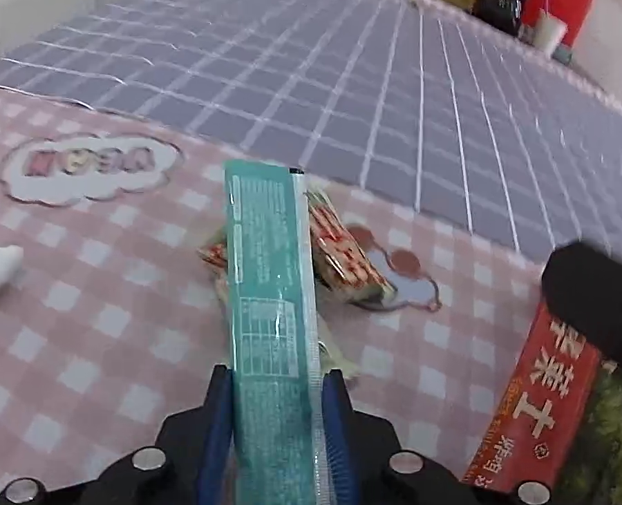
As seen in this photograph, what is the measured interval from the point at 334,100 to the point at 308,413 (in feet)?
0.789

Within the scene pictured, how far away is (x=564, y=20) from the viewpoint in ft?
2.587

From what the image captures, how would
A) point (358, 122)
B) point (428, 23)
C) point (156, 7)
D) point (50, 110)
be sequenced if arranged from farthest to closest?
point (428, 23), point (156, 7), point (358, 122), point (50, 110)

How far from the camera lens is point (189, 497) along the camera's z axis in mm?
67

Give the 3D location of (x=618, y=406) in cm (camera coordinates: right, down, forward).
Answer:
(11.6, 5.5, 12.0)

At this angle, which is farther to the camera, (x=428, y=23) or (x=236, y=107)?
(x=428, y=23)

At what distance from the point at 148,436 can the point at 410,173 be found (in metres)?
0.207

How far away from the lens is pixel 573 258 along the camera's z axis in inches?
3.24

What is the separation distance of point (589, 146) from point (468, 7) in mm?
531

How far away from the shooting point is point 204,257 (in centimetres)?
16.0

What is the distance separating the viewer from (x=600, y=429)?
11.6cm

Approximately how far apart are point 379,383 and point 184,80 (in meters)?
0.234

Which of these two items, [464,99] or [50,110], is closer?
[50,110]

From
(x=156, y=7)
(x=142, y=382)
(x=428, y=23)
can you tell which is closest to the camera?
(x=142, y=382)

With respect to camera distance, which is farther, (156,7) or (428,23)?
(428,23)

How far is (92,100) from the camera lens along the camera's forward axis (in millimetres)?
233

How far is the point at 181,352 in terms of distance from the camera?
0.141 metres

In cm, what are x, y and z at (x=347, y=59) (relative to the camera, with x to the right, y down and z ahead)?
(3.5, -17.7, 36.4)

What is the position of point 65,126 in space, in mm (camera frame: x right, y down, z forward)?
(-141, -76, 210)

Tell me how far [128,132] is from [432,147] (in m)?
0.199

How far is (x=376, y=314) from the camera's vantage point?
0.571ft

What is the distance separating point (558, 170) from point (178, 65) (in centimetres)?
32.8

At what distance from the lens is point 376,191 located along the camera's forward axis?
0.232 m
